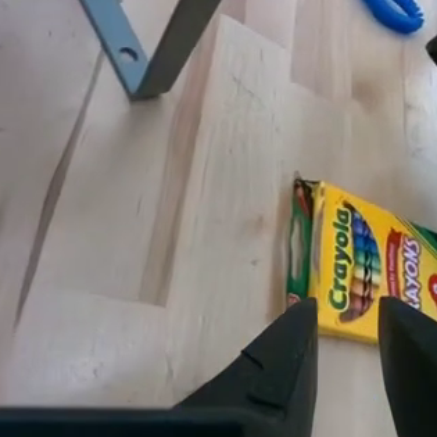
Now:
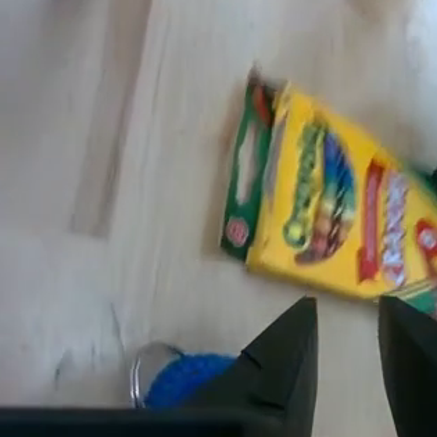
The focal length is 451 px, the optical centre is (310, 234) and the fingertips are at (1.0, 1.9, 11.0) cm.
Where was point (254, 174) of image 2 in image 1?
[302, 255]
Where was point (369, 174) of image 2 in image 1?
[389, 241]
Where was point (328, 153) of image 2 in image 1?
[356, 230]
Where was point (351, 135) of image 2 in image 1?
[371, 213]
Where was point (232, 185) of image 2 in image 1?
[289, 267]
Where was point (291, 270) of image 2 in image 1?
[336, 327]
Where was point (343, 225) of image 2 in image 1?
[373, 286]
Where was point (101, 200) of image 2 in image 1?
[161, 276]
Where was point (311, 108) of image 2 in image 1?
[340, 198]
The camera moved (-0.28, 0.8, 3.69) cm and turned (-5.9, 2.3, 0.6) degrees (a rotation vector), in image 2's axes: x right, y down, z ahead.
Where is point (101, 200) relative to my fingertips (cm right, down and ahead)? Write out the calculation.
Same point in image 1: (161, 276)
Lens distortion: small
With the camera's turn undone = (161, 276) rotated by (5.9, -2.3, -0.6) degrees = (142, 231)
Shift in x = 142 − 101 = 41 px
Pixels from centre = 142 − 310 = -168 px
Depth = (focal length × move right − pixels from centre × move ahead) ÷ shift = (451 × (-0.28) − (-168) × 3.69) ÷ 41 = (-126.28 − (-619.92)) ÷ 41 = 493.64 ÷ 41 = 12.0 cm
Right of the camera = (x − centre x) × depth ÷ focal length = (101 − 310) × 12.0 ÷ 451 = -5.6 cm
Down from the camera = (y − centre y) × depth ÷ focal length = (200 − 234) × 12.0 ÷ 451 = -0.9 cm
From the fingertips = (right, down, depth) − fingertips = (-5.6, -0.9, 12.0) − (1.0, 1.9, 11.0) = (-6.6, -2.8, 1.0) cm
Between the fingers? no
